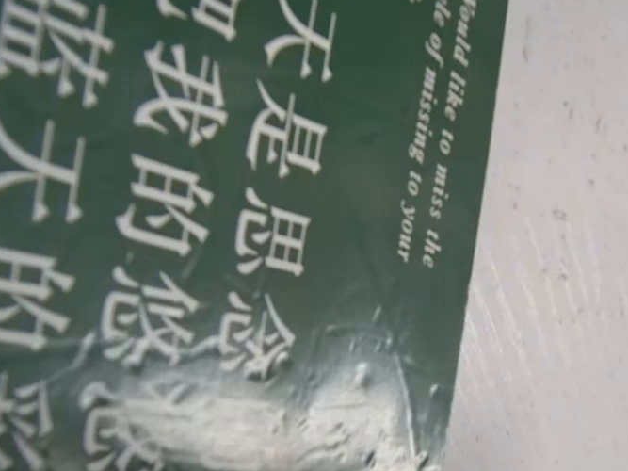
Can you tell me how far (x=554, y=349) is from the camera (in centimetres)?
13.0

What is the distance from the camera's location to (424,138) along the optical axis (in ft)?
0.36

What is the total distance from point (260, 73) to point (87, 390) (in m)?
0.05

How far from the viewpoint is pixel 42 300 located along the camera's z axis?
81 mm

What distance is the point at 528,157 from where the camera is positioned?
0.412 ft

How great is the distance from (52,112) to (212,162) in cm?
2.0

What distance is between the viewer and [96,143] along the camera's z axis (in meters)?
0.08

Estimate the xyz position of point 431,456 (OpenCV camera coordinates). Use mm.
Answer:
(22, 39, 113)

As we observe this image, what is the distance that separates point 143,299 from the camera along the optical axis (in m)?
0.09

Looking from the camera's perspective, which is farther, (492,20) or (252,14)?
(492,20)

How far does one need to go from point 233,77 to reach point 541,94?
0.219 feet

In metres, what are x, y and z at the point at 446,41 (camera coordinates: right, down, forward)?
(0.024, -0.031, 0.114)

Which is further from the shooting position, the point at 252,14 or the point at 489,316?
the point at 489,316

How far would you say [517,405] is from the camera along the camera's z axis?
0.12m

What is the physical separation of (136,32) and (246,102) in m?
0.02

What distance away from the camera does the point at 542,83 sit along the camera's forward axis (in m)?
0.13

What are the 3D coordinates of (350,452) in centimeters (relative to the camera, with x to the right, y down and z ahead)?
(0.7, 3.5, 10.4)

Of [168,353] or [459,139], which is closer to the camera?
[168,353]

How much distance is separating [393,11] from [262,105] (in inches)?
1.15

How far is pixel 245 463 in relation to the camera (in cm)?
9.4
